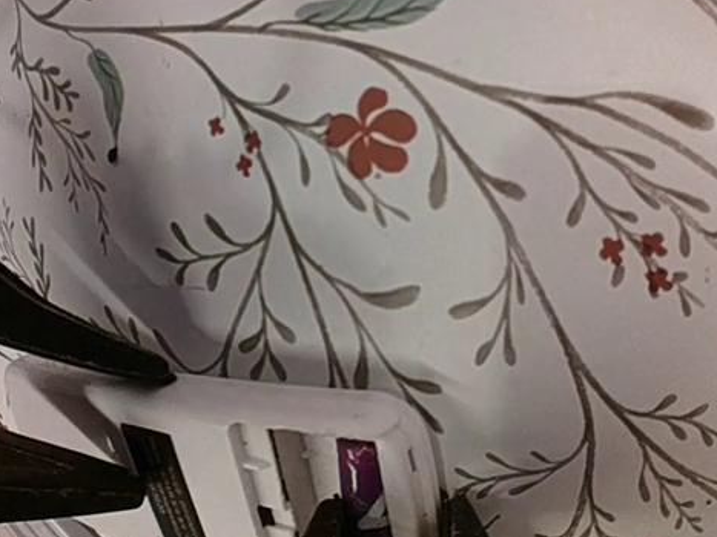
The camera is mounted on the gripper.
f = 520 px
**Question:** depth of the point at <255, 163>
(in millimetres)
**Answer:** 96 mm

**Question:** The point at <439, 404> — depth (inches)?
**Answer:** 3.6 in

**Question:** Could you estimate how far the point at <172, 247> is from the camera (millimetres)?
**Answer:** 112 mm

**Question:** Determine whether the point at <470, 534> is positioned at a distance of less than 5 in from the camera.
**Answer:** yes

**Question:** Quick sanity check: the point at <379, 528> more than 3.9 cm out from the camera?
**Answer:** yes

